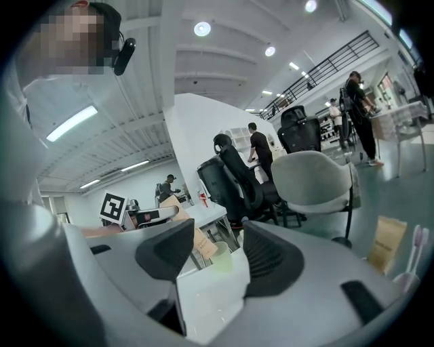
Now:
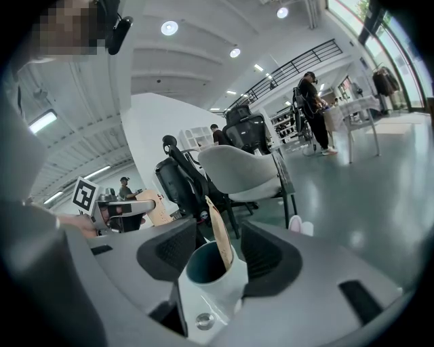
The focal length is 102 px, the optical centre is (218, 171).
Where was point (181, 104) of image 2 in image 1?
[220, 104]
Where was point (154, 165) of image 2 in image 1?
[199, 164]
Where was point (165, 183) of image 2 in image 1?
[207, 183]
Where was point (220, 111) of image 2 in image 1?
[255, 112]
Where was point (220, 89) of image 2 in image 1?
[256, 90]
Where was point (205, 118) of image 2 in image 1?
[244, 119]
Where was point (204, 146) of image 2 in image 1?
[243, 147]
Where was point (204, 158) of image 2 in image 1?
[283, 165]
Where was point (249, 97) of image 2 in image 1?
[287, 98]
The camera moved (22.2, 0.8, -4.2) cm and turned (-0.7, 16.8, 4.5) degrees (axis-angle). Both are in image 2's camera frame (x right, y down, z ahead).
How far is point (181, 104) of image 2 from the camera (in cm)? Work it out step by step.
Match in image 1: (220, 104)
Lens distortion: too large to triangulate
Depth ≈ 283.8 cm
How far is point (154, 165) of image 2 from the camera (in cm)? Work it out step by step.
Match in image 1: (199, 164)
Lens distortion: too large to triangulate
Depth ≈ 158.1 cm
